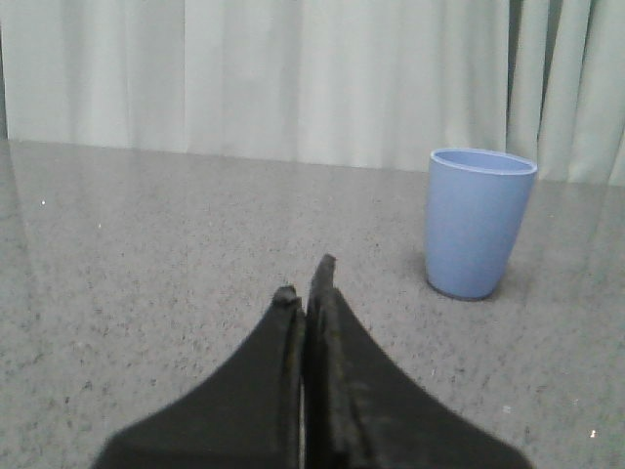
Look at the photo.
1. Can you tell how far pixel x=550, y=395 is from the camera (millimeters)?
Pixel x=550, y=395 sits about 275 millimeters away.
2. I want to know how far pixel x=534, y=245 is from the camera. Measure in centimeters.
Roughly 50.4 centimeters.
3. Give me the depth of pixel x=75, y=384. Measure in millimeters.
About 255 millimeters from the camera.
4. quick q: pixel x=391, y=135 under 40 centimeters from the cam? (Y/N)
N.
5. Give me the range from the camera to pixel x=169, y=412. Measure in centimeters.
Looks like 6.2 centimeters.
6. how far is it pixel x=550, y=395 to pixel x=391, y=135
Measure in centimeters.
Somewhere around 55.1 centimeters.
